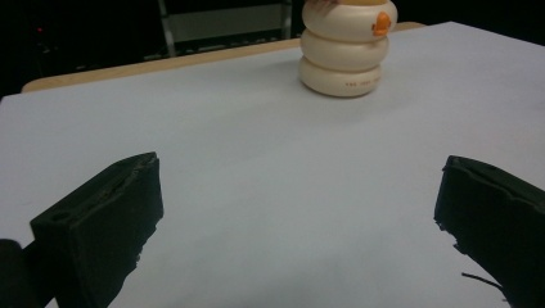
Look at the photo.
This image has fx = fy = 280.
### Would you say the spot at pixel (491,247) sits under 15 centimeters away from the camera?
Yes.

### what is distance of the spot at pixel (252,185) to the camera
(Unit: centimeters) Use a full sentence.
The z-distance from the camera to the spot at pixel (252,185) is 22.1 centimeters.

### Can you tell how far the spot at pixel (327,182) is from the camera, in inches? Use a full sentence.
The estimated depth of the spot at pixel (327,182) from the camera is 8.9 inches.

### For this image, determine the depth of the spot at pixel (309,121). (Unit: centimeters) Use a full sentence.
The estimated depth of the spot at pixel (309,121) from the camera is 29.5 centimeters.

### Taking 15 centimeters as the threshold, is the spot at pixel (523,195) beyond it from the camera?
No.

